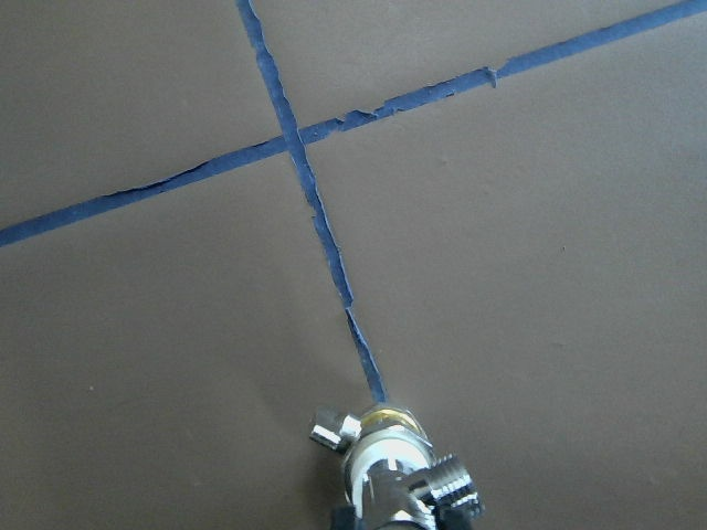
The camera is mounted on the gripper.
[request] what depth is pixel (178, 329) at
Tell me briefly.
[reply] Its depth is about 298mm.
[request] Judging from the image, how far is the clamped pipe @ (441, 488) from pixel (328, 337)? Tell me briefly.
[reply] My estimate is 149mm.
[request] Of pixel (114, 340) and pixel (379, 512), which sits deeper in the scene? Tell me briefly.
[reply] Pixel (114, 340) is farther.
